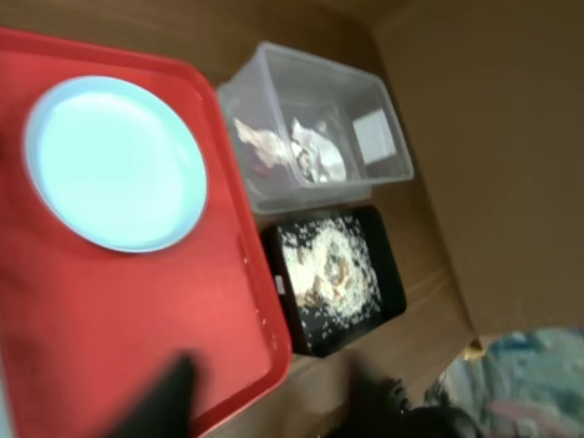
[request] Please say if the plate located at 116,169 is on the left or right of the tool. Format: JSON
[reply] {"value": "left"}
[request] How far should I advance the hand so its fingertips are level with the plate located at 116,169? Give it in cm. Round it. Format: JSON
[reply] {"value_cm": 31}
